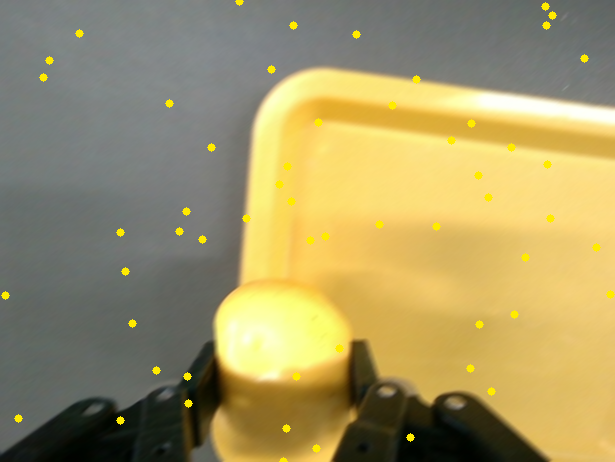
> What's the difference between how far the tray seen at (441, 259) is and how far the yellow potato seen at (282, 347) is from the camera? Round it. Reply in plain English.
The depth gap between the yellow potato seen at (282, 347) and the farther tray seen at (441, 259) is 4in.
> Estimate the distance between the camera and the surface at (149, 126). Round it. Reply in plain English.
From the viewpoint of this photo, the surface at (149, 126) is 9in away.
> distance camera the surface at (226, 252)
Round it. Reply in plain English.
The surface at (226, 252) is at a depth of 10in.
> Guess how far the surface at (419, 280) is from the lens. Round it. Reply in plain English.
The z-distance from the camera to the surface at (419, 280) is 10in.
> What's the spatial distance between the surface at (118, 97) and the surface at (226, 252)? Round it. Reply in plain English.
A string stretched from the surface at (118, 97) to the surface at (226, 252) would measure 4in.
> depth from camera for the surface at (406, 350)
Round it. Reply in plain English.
Looking through the camera, the surface at (406, 350) is about 10in away.
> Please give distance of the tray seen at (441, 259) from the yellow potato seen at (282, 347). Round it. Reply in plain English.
A straight line from the tray seen at (441, 259) to the yellow potato seen at (282, 347) would be 6in long.
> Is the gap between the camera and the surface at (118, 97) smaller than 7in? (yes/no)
no
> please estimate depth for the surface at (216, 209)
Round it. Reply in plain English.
The camera's distance to the surface at (216, 209) comes out to 9in.
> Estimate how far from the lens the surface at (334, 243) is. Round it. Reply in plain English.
In camera coordinates, the surface at (334, 243) has a depth of 9in.
